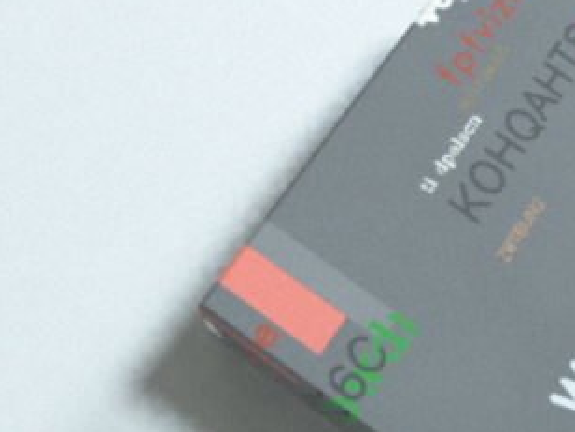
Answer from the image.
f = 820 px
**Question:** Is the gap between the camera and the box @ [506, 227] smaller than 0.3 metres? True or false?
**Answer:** true

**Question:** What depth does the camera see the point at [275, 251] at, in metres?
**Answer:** 0.134

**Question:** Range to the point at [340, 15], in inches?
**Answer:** 8.2

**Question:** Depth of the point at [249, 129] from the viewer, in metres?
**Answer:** 0.200

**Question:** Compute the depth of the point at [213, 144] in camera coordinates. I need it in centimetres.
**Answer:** 19.8

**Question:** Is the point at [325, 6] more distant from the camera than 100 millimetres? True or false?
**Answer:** true

